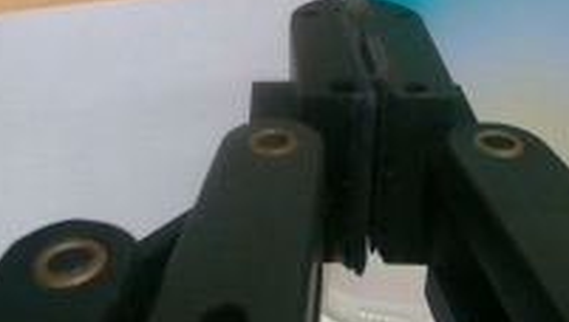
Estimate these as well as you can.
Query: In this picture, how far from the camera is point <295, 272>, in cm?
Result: Close to 6.0 cm.
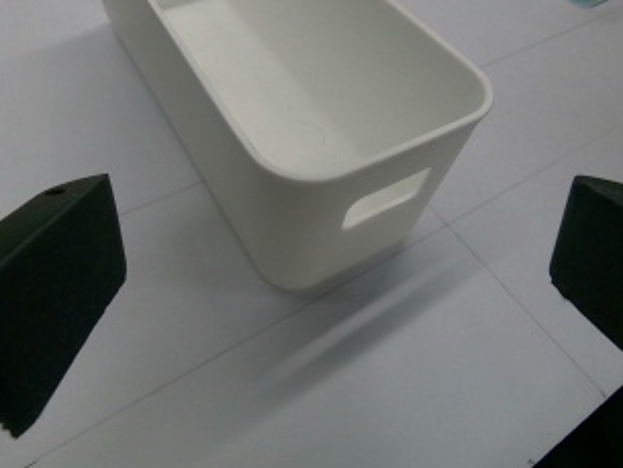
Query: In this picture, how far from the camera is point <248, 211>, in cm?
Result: Close to 17.6 cm.
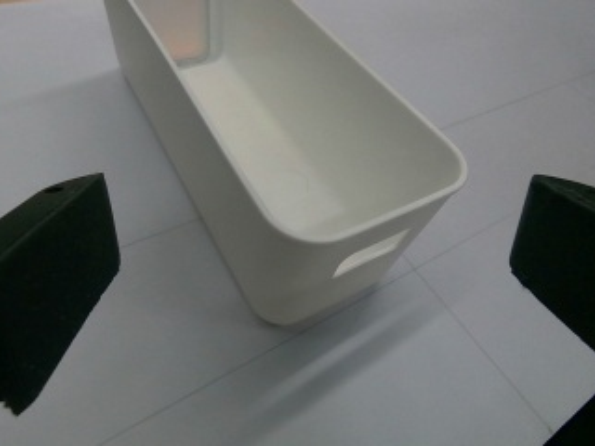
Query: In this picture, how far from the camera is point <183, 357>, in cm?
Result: Close to 20.1 cm.
